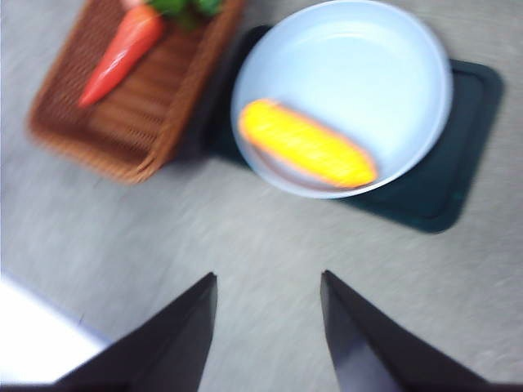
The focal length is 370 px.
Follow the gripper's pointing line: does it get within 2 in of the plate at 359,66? nope
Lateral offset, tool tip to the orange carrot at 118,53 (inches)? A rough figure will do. 7 in to the left
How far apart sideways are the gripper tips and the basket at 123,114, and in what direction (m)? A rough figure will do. 0.17 m to the left
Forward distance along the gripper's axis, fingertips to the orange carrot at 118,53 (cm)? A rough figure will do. 35 cm
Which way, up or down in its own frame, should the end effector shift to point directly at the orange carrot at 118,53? up
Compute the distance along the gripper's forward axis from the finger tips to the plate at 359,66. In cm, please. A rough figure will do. 29 cm
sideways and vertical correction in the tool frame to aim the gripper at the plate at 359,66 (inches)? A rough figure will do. 4 in to the right, 2 in up
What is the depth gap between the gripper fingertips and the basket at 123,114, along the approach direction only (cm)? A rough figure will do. 34 cm
